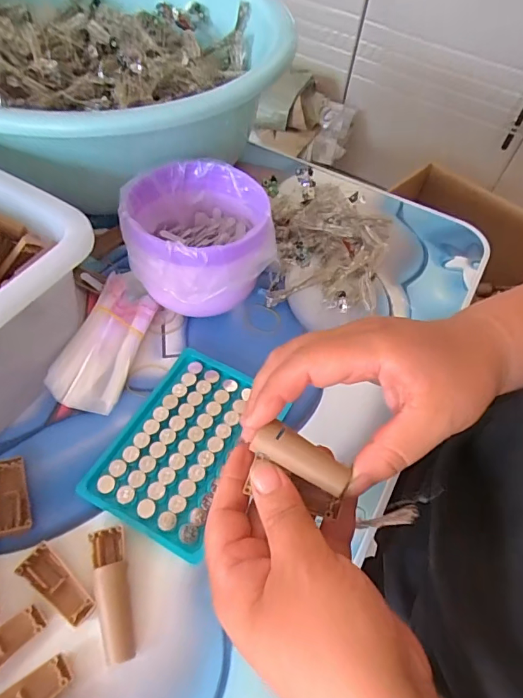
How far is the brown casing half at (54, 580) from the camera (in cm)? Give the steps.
Endpoints: (27, 556), (90, 614)
Actual size ≈ 5.0 cm
Size in the image = sqrt((90 - 27)^2 + (614 - 556)^2) = 86 px
Focal length ≈ 450 px
Depth = focal length * actual size / size in the image = 450 * 5.0 / 86 = 26.2 cm
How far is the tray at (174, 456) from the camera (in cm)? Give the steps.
Endpoints: (232, 368), (133, 529)
Actual size ≈ 13.2 cm
Size in the image = sqrt((232 - 133)^2 + (529 - 368)^2) = 189 px
Depth = focal length * actual size / size in the image = 450 * 13.2 / 189 = 31.4 cm
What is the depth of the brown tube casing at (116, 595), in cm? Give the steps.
Endpoints: (104, 528), (119, 663)
Actual size ≈ 7.7 cm
Size in the image = sqrt((119 - 104)^2 + (663 - 528)^2) = 136 px
Depth = focal length * actual size / size in the image = 450 * 7.7 / 136 = 25.5 cm
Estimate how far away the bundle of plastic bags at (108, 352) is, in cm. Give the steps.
Endpoints: (143, 287), (66, 407)
Actual size ≈ 10.8 cm
Size in the image = sqrt((143 - 66)^2 + (407 - 287)^2) = 143 px
Depth = focal length * actual size / size in the image = 450 * 10.8 / 143 = 34.0 cm
